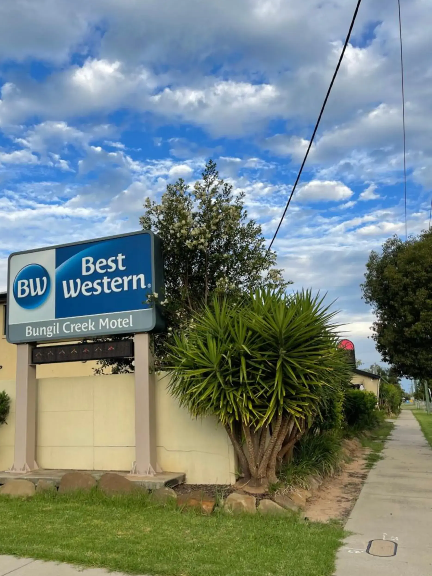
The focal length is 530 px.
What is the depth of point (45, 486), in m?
8.945
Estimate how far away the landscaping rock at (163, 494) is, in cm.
790.2
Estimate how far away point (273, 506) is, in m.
7.234
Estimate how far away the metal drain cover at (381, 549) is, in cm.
600.8
